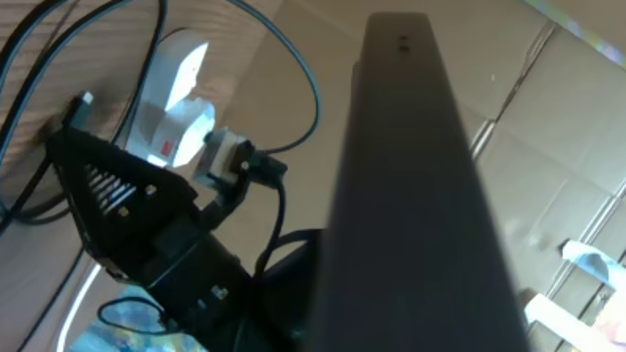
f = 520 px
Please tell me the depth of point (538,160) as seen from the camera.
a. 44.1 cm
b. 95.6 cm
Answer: b. 95.6 cm
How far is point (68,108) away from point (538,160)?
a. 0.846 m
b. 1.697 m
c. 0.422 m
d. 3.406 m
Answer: a. 0.846 m
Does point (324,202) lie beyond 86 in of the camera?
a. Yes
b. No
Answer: b. No
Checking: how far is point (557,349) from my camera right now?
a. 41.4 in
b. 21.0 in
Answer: a. 41.4 in
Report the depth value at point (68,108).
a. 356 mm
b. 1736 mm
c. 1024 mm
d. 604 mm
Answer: a. 356 mm
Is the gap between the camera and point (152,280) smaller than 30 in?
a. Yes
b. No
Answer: a. Yes
